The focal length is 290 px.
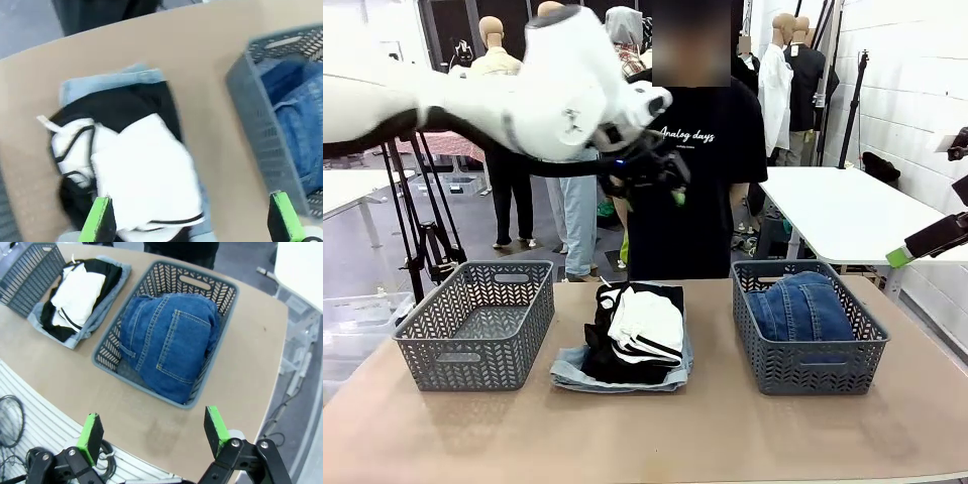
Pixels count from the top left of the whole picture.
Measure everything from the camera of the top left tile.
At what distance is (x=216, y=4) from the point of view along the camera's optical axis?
550 mm

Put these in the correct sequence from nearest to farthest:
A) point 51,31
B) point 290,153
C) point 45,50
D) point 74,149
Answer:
point 74,149, point 290,153, point 45,50, point 51,31

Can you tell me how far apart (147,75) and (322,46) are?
35.2cm

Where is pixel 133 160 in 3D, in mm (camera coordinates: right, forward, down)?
(-39, 389, 54)

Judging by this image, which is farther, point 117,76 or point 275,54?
point 275,54

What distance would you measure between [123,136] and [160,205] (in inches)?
4.37

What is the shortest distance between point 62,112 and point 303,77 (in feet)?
1.377

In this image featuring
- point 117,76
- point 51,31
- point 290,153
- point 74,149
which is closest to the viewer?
point 74,149

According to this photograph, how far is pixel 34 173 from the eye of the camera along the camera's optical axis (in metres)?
0.448

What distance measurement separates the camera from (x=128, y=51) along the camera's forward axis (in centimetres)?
50.7

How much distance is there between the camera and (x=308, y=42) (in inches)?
19.90

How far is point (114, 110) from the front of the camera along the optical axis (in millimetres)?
404

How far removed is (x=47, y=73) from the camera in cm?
48.1

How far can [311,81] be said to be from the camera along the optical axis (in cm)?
40.2

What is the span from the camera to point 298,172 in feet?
1.372

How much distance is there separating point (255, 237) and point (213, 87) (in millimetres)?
290

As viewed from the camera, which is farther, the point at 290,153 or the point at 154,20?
the point at 154,20

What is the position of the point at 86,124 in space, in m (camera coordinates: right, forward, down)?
(-0.103, 0.384, 0.005)

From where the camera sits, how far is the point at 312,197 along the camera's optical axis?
1.550 feet

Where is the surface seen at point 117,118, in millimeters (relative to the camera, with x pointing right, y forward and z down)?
(-63, 404, -3)

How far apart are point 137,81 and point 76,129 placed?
0.417 ft

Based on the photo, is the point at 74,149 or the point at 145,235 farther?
the point at 145,235

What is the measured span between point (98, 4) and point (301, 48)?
1.547 feet
